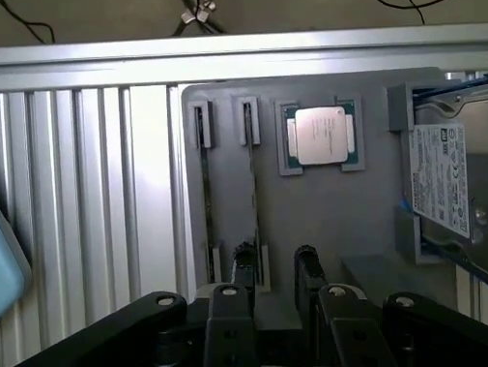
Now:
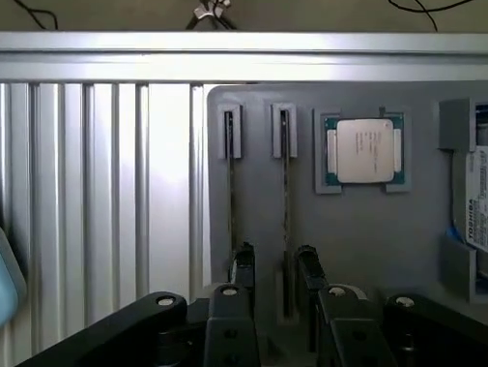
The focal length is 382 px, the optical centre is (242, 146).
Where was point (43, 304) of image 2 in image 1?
[47, 287]
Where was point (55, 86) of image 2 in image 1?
[48, 94]
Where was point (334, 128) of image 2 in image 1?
[293, 117]
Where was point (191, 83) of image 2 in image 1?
[168, 84]
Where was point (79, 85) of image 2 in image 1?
[69, 92]
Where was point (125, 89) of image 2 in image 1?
[109, 93]
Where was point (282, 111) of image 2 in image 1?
[244, 104]
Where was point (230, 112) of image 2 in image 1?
[199, 108]
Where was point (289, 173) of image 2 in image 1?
[253, 159]
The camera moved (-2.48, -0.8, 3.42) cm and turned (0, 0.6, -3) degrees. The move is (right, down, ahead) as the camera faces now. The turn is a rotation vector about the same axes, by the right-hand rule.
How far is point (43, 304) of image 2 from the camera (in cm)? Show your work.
Same point in image 1: (47, 287)
Lens distortion: small
Corrected for the turn = (47, 287) rotated by (0, -0.6, 3) degrees = (35, 277)
Shift in y = 277 − 304 = -27 px
Pixels from centre = 277 − 146 = 131 px
Depth = (focal length × move down − pixels from centre × move ahead) ÷ shift = (382 × (-0.8) − 131 × 3.42) ÷ (-27) = (-305.6 − 448.02) ÷ (-27) = -753.62 ÷ (-27) = 27.9 cm
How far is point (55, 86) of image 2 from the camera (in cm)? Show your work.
Same point in image 1: (48, 94)
Lens distortion: small
Corrected for the turn = (48, 94) rotated by (0, -0.6, 3) degrees = (46, 83)
Shift in x = 46 − 55 = -9 px, too small to triangulate
Depth by eye ≈ 27.2 cm
